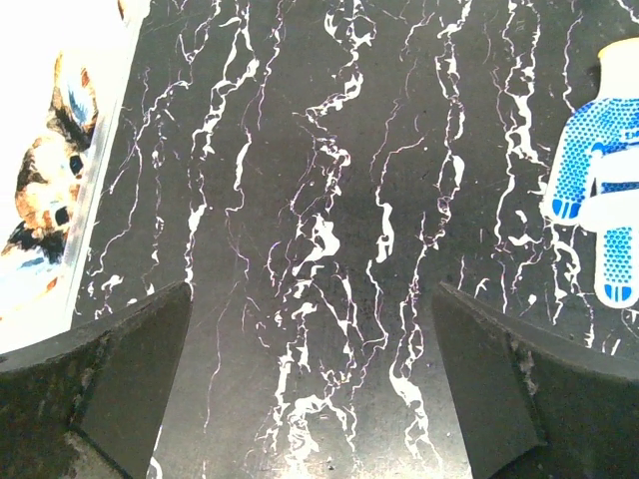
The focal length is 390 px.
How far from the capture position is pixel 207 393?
0.339 metres

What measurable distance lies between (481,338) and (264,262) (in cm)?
26.3

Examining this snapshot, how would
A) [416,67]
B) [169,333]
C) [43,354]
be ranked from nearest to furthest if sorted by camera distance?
[43,354], [169,333], [416,67]

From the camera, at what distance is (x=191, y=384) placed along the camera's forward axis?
1.124 feet

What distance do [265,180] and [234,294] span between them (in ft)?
0.361

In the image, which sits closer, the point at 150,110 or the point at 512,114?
the point at 512,114

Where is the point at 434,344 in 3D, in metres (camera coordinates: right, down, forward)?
(0.099, 0.082, 0.313)

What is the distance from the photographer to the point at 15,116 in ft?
1.222

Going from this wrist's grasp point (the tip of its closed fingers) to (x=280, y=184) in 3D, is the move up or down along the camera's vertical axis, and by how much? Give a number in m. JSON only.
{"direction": "up", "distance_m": 0.073}

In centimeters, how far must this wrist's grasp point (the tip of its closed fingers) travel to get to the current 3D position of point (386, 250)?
19.7

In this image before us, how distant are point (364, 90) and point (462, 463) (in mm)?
326

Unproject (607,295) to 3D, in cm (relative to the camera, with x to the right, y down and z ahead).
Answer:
(22.5, 4.0, 29.5)

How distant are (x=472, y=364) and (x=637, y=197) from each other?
0.273 meters

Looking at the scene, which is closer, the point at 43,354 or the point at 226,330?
the point at 43,354

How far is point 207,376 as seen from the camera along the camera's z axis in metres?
0.341

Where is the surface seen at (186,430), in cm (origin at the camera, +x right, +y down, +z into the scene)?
(-10.9, 16.2, 33.5)

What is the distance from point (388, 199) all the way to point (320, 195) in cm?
6.1

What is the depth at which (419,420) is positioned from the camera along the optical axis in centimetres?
30.4

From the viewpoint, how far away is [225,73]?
0.400m

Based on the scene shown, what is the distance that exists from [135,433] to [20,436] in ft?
0.144

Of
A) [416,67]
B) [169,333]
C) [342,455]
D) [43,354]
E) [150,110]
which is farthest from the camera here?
[150,110]

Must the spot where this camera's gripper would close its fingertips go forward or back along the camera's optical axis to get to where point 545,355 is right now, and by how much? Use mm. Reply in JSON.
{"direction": "back", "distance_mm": 70}

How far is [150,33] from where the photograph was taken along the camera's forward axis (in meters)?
0.429

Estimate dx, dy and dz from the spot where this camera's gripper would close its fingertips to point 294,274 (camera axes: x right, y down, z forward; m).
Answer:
(-0.015, 0.009, 0.196)

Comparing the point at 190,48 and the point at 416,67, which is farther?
the point at 190,48

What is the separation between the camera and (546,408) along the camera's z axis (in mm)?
75

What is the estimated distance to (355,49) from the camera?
37.8 cm
